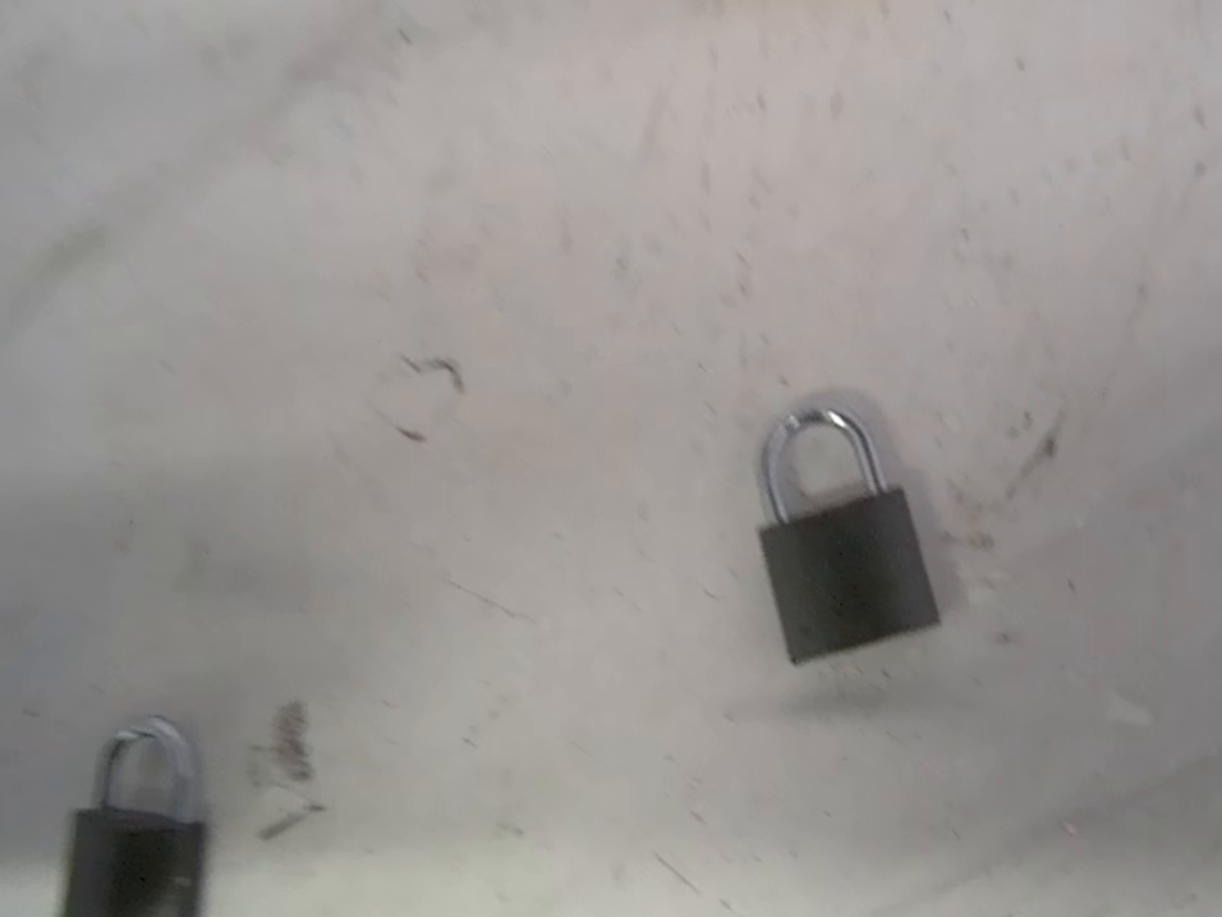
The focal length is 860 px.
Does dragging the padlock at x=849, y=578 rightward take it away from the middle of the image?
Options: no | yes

yes

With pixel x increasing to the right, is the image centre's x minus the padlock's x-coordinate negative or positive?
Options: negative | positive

negative

